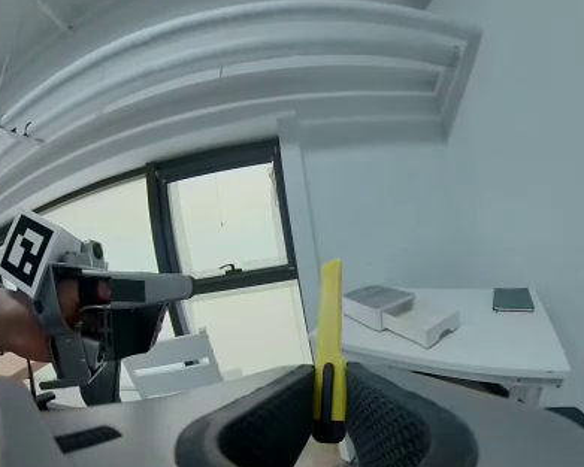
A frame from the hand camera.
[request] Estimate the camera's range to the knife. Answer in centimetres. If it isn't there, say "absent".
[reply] 9.8 centimeters.
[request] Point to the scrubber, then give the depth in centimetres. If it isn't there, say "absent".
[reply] absent
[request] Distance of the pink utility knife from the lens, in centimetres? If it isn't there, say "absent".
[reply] absent
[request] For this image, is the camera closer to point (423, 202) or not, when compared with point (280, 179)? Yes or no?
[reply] Yes.
